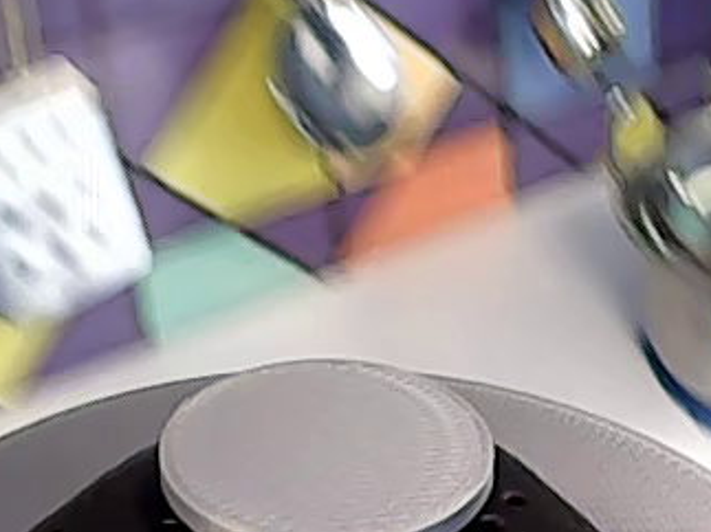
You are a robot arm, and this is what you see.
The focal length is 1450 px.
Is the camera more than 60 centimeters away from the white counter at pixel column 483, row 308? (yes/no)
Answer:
no
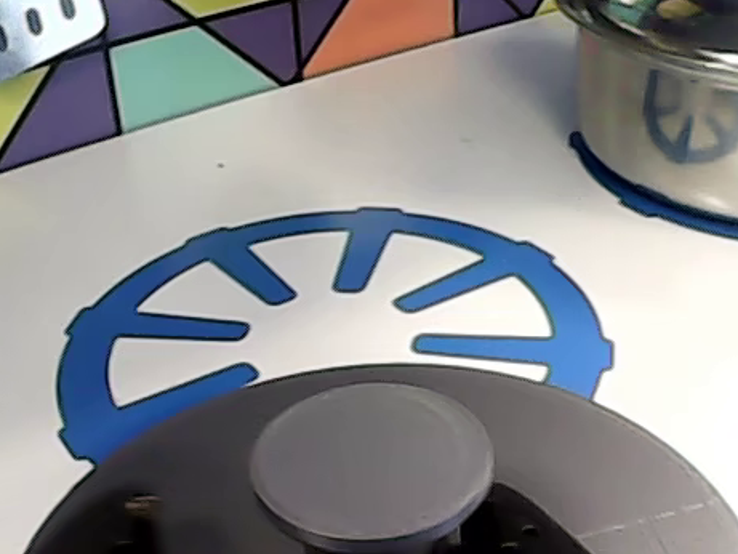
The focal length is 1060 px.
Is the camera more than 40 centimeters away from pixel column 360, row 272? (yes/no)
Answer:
no
